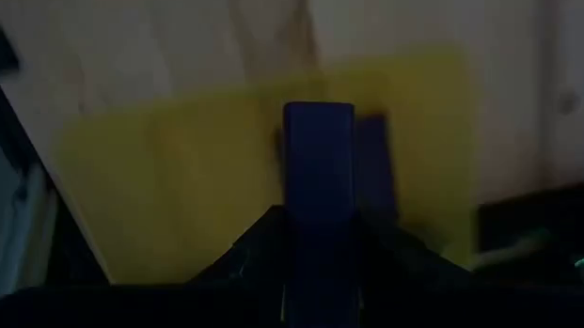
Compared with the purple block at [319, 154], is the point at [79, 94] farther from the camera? Yep.
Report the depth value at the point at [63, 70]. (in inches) 7.4 inches or so.
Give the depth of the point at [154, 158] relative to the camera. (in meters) Roughly 0.207 meters from the viewpoint.
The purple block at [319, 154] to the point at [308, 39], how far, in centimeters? roughly 11.0 centimeters
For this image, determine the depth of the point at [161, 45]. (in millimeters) It's roughly 184 millimeters from the lens.
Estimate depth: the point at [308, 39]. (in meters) Maybe 0.183 meters.
